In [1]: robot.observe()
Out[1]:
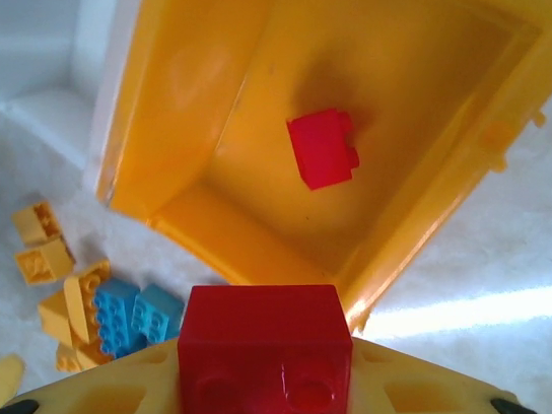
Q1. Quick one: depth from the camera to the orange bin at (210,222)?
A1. around 9.0in

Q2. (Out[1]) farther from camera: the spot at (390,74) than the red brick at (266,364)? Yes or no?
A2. yes

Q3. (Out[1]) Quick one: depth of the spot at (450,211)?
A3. around 4.7in

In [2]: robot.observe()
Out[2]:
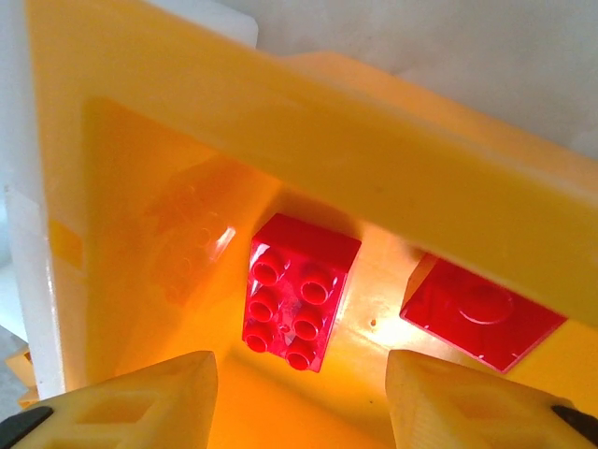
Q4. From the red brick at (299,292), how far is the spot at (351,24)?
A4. around 3.1in

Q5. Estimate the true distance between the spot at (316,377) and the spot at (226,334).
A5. around 1.8in

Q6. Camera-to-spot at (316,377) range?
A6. around 6.5in

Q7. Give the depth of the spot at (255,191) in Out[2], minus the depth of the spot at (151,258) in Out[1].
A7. -6.9in

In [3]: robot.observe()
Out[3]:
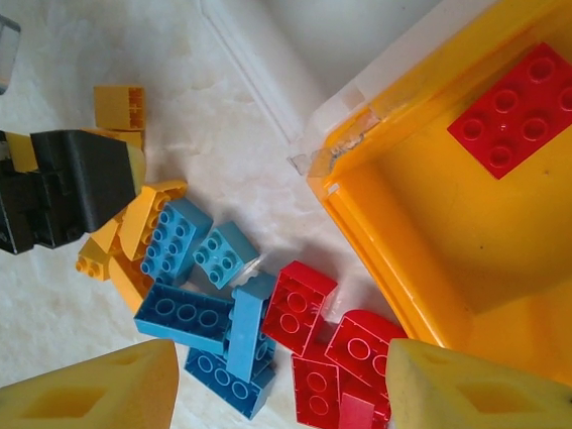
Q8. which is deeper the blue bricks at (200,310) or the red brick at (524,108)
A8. the blue bricks

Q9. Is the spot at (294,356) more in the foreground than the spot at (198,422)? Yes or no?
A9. yes

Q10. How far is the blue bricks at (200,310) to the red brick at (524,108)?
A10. around 8.9in

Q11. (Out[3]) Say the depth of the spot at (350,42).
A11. around 8.2in

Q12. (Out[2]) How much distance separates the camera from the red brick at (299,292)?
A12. around 4.6in

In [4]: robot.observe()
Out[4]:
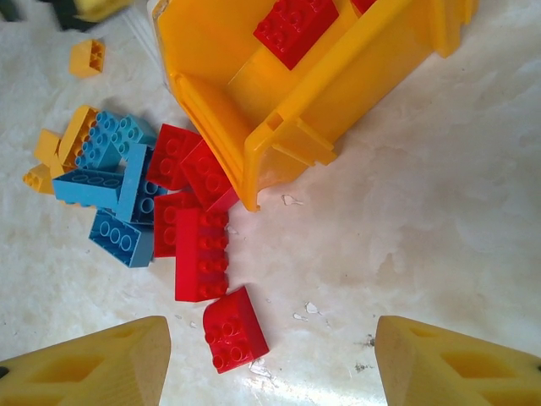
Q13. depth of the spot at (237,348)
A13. around 8.4in

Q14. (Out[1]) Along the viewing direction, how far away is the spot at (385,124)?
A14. around 7.4in

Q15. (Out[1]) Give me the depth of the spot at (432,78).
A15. around 6.8in

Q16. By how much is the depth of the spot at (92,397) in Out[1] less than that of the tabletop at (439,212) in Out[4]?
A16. 4.5in

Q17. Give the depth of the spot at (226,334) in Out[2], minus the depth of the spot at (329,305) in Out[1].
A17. 3.3in

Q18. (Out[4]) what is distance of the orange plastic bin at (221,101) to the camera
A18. around 9.4in

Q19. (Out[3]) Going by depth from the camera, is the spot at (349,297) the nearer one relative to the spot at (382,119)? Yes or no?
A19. no

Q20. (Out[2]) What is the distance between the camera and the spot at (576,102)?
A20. around 3.5in

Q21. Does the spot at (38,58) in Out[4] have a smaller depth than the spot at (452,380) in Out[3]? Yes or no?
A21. no

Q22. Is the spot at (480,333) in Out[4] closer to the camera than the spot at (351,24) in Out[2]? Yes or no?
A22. no

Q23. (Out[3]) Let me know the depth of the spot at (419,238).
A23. around 8.3in

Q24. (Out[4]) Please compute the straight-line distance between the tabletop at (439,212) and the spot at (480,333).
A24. around 2.5in

